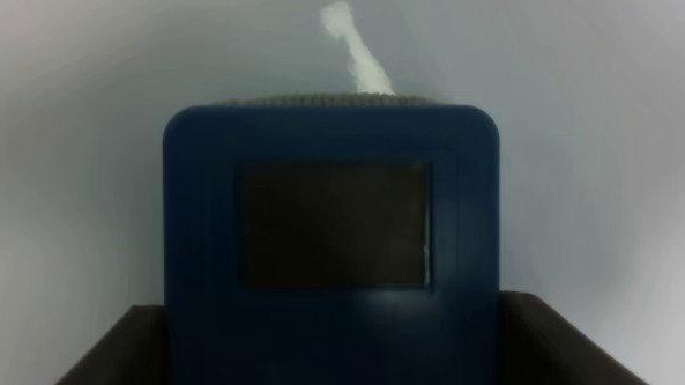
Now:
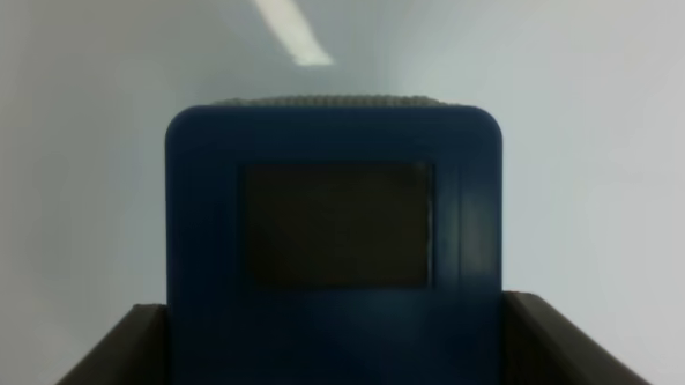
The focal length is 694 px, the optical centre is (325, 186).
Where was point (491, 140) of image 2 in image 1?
on the gripper
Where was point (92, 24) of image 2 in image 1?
hidden
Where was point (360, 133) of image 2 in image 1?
moved
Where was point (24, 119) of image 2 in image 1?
[66, 260]
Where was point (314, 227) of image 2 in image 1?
moved
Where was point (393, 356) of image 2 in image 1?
moved
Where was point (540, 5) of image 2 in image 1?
out of view
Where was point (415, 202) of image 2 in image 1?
moved
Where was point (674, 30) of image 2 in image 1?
out of view
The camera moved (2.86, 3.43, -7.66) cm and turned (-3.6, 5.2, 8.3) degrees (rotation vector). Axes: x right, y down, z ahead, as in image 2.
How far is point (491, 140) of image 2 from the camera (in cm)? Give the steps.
Same point in image 1: it moves with the camera, so can't triangulate
Depth ≈ 11.1 cm
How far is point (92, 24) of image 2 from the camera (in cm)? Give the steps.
Same point in image 1: hidden, so can't triangulate
Depth ≈ 20.9 cm
